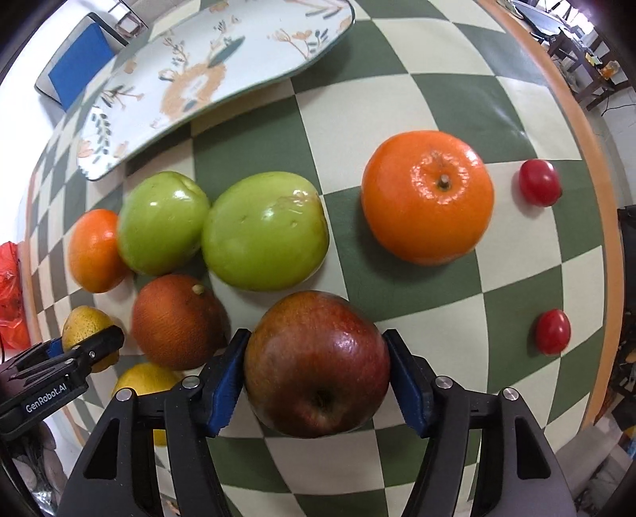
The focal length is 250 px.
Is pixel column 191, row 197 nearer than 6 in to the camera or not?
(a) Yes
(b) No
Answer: a
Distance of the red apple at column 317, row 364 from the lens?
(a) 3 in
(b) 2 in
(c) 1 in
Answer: a
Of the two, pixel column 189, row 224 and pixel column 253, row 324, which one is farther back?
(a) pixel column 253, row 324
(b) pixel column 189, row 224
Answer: a
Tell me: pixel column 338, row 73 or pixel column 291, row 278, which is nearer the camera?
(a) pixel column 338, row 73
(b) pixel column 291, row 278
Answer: b
